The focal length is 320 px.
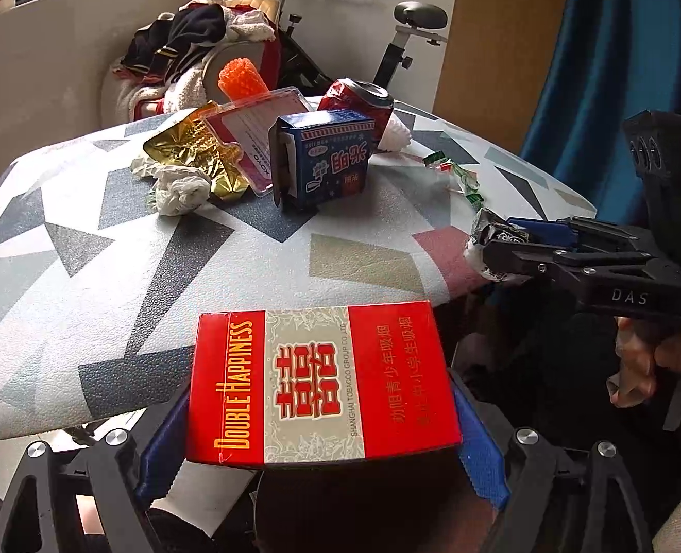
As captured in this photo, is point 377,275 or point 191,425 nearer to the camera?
point 191,425

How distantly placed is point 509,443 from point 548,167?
842mm

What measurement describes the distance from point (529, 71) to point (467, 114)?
0.771 feet

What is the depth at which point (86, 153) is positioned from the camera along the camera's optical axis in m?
0.37

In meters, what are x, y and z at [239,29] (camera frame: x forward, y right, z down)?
(0.761, -0.310, -0.809)

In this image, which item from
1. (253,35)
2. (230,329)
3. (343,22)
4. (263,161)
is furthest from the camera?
(343,22)

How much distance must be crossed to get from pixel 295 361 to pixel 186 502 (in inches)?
23.89

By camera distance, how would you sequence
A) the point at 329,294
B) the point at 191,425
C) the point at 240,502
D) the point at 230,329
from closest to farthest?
the point at 191,425, the point at 230,329, the point at 329,294, the point at 240,502

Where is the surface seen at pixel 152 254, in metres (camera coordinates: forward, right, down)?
(0.222, -0.150, -0.019)

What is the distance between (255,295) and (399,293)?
10.3 centimetres

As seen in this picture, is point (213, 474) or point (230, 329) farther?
point (213, 474)

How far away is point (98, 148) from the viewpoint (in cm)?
38.4

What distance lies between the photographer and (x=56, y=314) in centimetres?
16.3

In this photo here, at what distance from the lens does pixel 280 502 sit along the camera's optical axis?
23.9 cm

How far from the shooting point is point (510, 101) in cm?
67.0

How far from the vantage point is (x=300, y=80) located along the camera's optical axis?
119.3 centimetres

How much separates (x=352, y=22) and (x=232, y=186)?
1408mm

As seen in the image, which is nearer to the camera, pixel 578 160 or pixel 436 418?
pixel 436 418

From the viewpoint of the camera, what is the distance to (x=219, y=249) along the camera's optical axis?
9.21 inches

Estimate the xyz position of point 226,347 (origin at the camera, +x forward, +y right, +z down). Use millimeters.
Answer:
(102, -39, 24)

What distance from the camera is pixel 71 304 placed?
17.3 centimetres

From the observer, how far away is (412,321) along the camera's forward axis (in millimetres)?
112

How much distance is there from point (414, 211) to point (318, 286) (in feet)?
0.48
